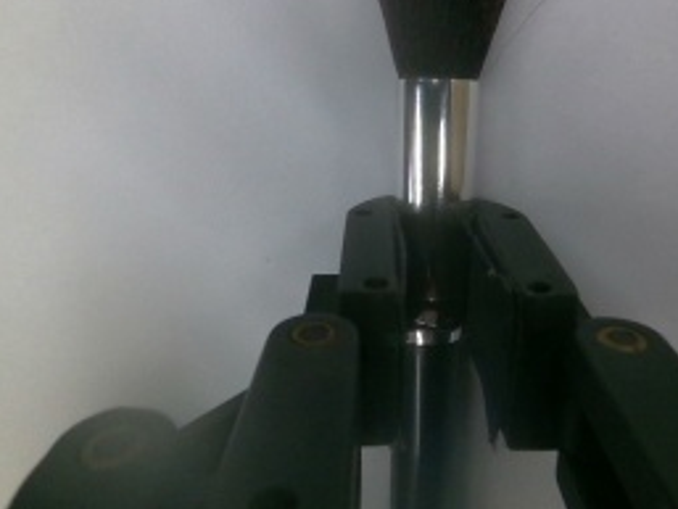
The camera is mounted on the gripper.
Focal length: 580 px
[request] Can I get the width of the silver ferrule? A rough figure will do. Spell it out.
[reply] one centimetre
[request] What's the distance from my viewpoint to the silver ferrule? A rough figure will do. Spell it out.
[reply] eight centimetres
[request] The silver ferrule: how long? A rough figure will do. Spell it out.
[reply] two centimetres
